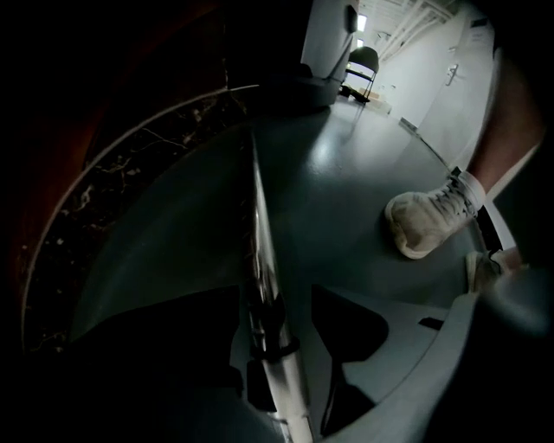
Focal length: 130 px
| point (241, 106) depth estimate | 26.1 cm. |
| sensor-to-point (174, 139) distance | 18.3 cm. |
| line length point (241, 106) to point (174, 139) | 18.7 cm. |
